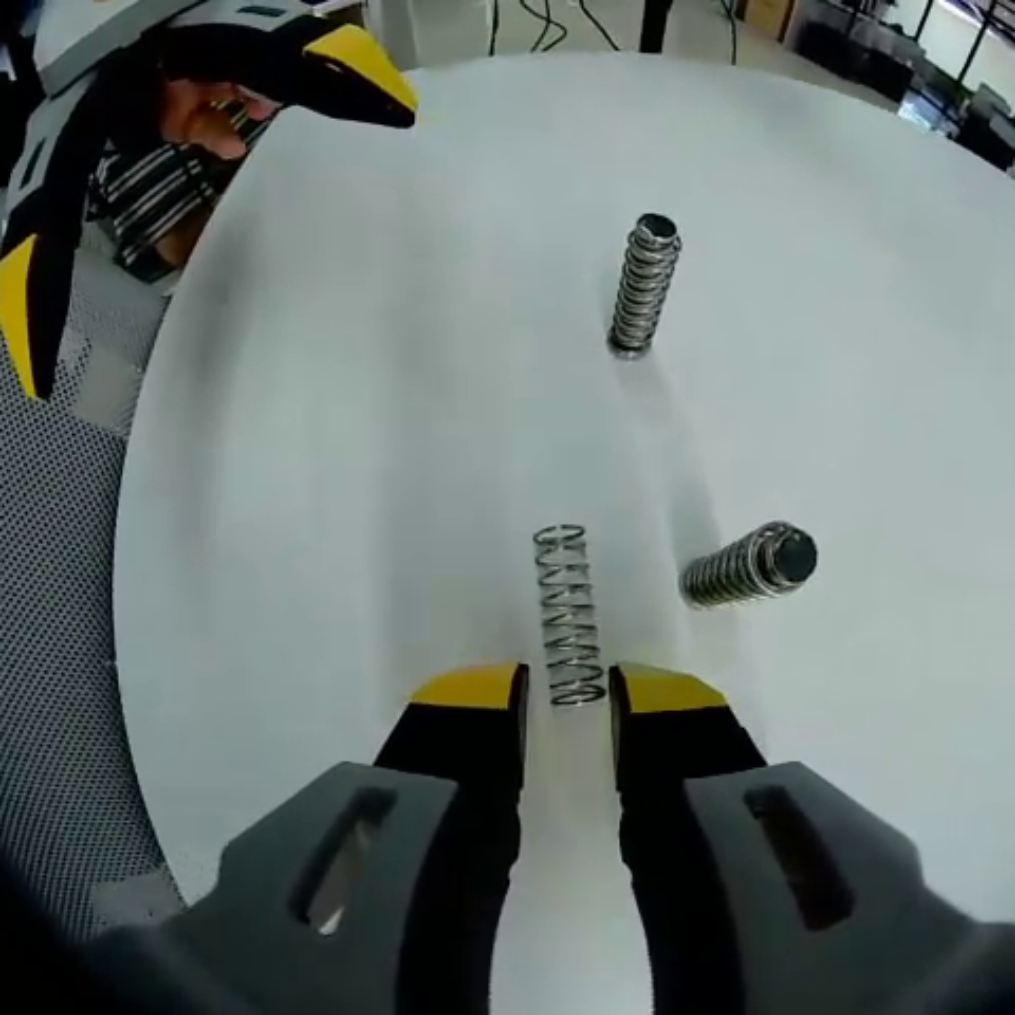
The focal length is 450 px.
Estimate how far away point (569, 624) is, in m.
0.124
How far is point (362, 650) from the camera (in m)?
0.121
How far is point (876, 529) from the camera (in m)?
0.135
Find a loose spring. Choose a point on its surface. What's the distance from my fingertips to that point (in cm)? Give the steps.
Where the fingertips would meet: pixel (563, 696), depth ~ 12.5 cm
Loose spring: pixel (569, 603), depth ~ 12.6 cm
Ahead = object depth - fingertip depth = 12.6 - 12.5 = 0.1 cm
Right of the fingertips ~ 0.2 cm
Down from the fingertips ~ -2.9 cm
Distance = sqrt(ahead**2 + right**2 + down**2) = sqrt(0.1**2 + 0.2**2 + (-2.9)**2) = 2.9 cm
